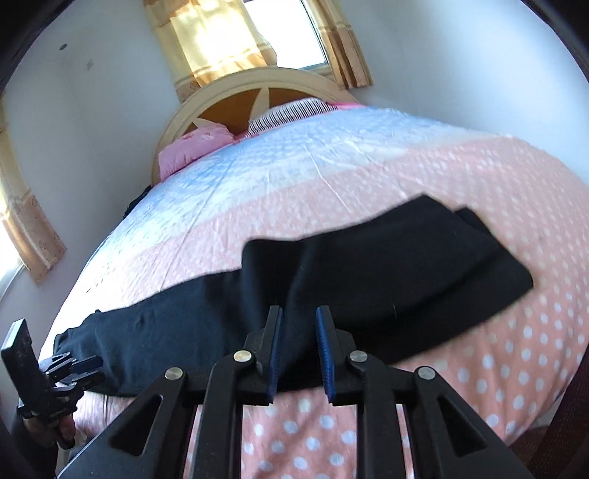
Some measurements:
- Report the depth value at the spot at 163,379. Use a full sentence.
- The spot at 163,379 sits 6.1 centimetres from the camera.
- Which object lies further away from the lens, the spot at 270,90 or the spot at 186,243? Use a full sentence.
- Out of the spot at 270,90 and the spot at 186,243, the one further from the camera is the spot at 270,90.
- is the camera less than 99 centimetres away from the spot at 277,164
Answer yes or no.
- yes
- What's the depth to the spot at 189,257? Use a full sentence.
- The spot at 189,257 lies at roughly 35.7 centimetres from the camera.
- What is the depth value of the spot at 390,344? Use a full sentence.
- The camera sees the spot at 390,344 at a depth of 14.0 centimetres.
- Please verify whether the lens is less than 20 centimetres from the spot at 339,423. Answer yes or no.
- yes
